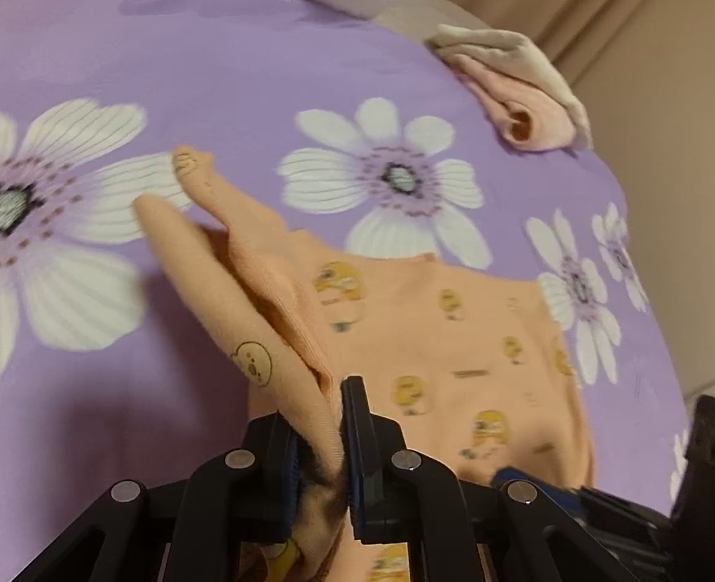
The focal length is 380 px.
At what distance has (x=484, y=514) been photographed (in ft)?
0.22

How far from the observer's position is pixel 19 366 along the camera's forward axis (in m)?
0.12

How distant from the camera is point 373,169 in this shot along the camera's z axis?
344 millimetres

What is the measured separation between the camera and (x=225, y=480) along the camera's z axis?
2.67 inches

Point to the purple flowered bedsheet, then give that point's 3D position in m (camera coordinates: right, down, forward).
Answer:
(22, 452), at (-0.145, 0.073, 0.105)

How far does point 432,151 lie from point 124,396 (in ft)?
1.26

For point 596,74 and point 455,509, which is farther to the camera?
point 596,74

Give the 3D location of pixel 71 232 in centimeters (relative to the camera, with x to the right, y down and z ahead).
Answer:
(-16.3, -3.4, 16.9)

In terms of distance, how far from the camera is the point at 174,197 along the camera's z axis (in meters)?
0.22

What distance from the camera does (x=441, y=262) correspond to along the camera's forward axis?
0.983ft

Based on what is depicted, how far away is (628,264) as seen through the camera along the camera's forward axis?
2.184 ft

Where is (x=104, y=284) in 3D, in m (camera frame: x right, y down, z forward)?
(-0.133, -0.003, 0.167)

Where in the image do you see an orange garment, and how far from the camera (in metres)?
[452,349], 0.256 metres

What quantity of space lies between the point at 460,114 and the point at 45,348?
1.679ft

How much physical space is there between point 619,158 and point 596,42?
50.7cm

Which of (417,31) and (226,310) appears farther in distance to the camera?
(417,31)

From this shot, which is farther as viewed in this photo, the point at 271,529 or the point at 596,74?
the point at 596,74

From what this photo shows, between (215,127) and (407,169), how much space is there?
7.67 inches

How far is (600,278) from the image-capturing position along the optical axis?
51.7cm
